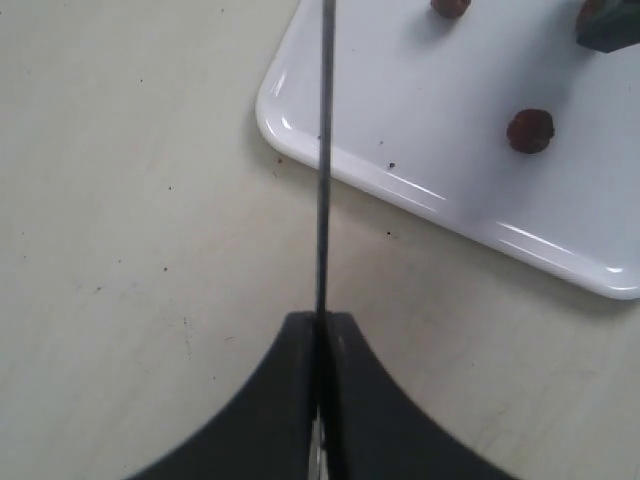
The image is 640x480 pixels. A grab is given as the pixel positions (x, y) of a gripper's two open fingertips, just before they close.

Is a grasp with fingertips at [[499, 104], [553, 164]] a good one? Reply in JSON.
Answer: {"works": true}

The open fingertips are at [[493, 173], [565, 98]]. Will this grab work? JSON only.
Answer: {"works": false, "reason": "blocked"}

